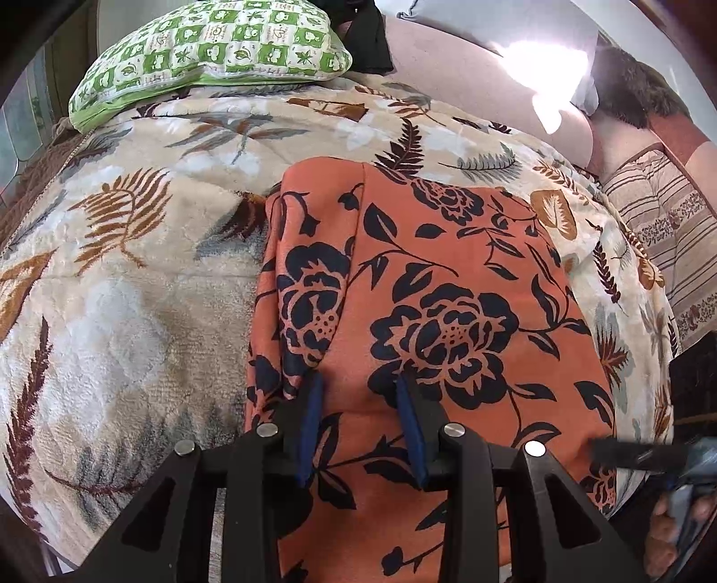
Question: Estimate the distance that separates the leaf-patterned blanket seen at (x=134, y=314) and the spot at pixel (x=235, y=96). In millimeters, please. Roughly is fine.
Answer: It's about 370 mm.

Question: Estimate the distance that separates the spot at pixel (x=488, y=357) and the spot at pixel (x=526, y=210). In millimeters, please. Roughly is fine.
Answer: It's about 162 mm.

Question: Estimate the distance that separates the spot at pixel (x=587, y=374) and the spot at pixel (x=282, y=440). In millimeters, please. Roughly is fine.
Answer: It's about 187 mm.

Question: Estimate the distance that separates the spot at pixel (x=362, y=437) and the spot at pixel (x=472, y=353). In millimeters, please. Roughly is fine.
Answer: It's about 71 mm.

Question: From the camera's point of view, is the spot at pixel (x=235, y=96) or the leaf-patterned blanket seen at (x=134, y=314) farther away?
Answer: That would be the spot at pixel (x=235, y=96).

Question: Verify: the spot at pixel (x=472, y=353) has smaller depth from the camera than the spot at pixel (x=526, y=210).
Answer: Yes

Question: Are the camera and the spot at pixel (x=587, y=374) less than 300 mm apart?
Answer: Yes

Question: depth from camera for the spot at pixel (x=488, y=357)
In millimeters, please. Roughly is fine.
Answer: I'd estimate 133 mm.

